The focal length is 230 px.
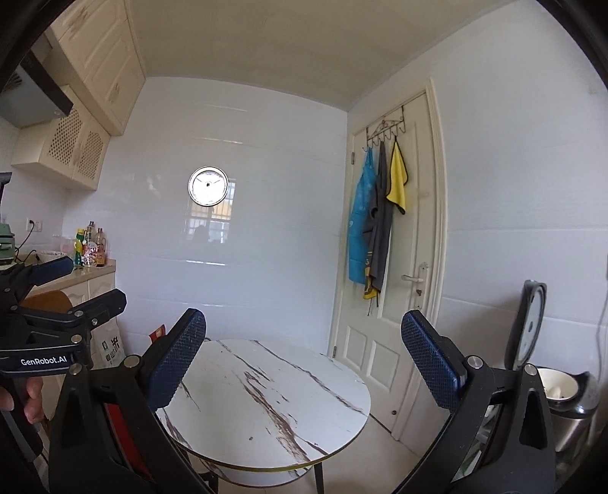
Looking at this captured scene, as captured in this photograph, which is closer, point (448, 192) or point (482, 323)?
point (482, 323)

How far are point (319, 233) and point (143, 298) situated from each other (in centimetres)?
144.9

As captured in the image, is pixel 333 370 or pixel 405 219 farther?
pixel 405 219

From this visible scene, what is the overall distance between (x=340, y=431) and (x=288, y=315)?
1456 mm

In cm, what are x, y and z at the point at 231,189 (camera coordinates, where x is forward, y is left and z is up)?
(160.2, 51.1, 39.5)

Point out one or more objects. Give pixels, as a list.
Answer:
- steel bin (566, 403)

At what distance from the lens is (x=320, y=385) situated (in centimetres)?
53.2

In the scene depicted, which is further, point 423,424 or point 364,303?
point 364,303

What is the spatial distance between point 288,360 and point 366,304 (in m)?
0.95

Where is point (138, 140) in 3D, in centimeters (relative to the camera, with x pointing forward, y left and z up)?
(130.8, 122.7, 77.8)

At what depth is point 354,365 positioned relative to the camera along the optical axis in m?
1.49

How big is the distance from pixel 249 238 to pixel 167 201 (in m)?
0.66

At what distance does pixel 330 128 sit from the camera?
6.237 feet

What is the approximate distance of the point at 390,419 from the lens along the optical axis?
3.393 ft

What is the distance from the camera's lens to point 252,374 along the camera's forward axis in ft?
1.82

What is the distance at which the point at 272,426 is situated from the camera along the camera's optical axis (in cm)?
35.1

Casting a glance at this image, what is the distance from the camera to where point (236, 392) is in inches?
17.88

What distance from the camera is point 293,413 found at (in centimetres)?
40.2
